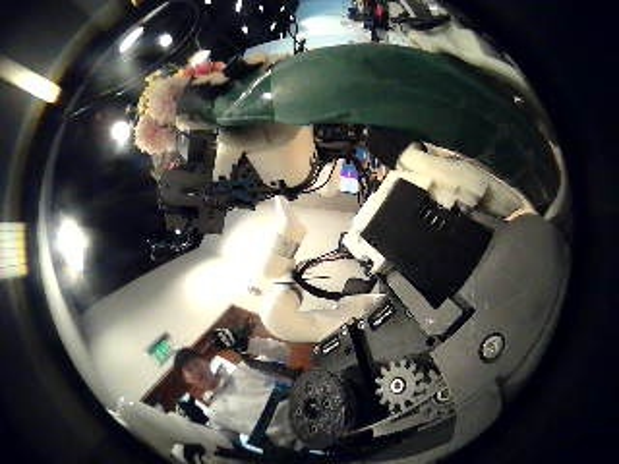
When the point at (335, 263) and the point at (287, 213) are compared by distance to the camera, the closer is the point at (287, 213).
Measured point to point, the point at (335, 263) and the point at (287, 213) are 1.928 meters apart.
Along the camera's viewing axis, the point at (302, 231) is 0.363 meters out.
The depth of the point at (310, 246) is 2.279 meters.
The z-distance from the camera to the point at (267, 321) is 0.308 meters.
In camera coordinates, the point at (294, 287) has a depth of 0.388 meters.
